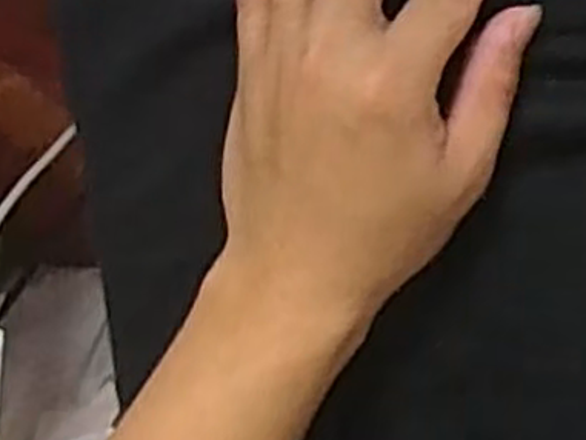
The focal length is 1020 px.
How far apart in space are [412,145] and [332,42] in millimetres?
42

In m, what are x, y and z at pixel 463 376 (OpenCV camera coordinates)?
(0.063, 0.057, 0.385)

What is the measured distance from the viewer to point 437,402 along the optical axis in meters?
0.39

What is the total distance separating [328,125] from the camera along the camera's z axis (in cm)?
32.5

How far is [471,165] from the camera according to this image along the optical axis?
341 millimetres

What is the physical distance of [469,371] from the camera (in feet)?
1.26

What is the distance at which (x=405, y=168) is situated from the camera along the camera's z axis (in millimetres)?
323

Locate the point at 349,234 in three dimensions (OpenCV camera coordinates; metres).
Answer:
(0.018, 0.004, 0.330)

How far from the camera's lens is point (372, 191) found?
12.77 inches

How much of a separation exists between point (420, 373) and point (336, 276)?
0.07 m

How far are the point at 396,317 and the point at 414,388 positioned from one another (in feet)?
0.09

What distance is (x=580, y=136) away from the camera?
0.36 m

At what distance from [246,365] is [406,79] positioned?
105 mm

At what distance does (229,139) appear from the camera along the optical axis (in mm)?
371

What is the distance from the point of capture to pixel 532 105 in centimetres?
36.0

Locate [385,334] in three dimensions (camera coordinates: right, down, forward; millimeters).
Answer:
(35, 42, 388)
